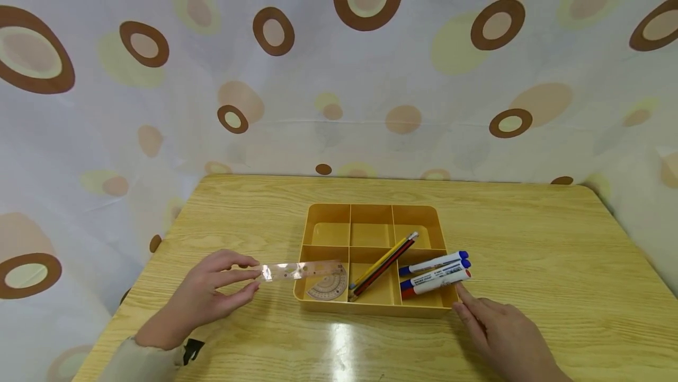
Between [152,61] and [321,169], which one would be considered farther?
[321,169]

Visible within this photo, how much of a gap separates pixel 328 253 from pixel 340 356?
0.644 ft

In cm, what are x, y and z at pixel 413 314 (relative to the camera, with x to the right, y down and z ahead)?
(14.0, 23.4, 45.5)

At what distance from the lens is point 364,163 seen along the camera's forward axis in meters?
0.665

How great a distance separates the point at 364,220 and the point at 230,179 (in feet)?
1.317

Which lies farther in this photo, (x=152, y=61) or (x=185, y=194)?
(x=185, y=194)

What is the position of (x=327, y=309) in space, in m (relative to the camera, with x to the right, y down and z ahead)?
(-0.010, 0.234, 0.472)

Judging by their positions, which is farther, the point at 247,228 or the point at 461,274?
the point at 247,228

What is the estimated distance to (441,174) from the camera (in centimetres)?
66.8

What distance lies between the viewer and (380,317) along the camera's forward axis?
0.458 m

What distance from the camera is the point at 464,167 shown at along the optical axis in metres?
0.640

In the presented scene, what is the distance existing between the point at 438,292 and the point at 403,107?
0.401 metres

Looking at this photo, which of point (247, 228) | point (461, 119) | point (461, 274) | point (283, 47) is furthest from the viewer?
point (247, 228)

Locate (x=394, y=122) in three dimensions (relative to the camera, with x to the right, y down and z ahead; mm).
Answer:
(133, -166, 563)

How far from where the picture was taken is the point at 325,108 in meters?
0.552

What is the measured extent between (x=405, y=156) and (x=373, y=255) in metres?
0.276

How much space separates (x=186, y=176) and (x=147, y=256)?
0.222 m

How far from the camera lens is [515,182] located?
2.156ft

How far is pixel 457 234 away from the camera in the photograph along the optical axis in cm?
55.6

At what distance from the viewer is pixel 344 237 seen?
22.47 inches

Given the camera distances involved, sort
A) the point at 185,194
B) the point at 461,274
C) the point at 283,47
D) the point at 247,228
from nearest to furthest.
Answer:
the point at 461,274 → the point at 283,47 → the point at 247,228 → the point at 185,194

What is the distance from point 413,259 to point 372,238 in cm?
10.9

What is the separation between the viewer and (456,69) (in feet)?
1.532
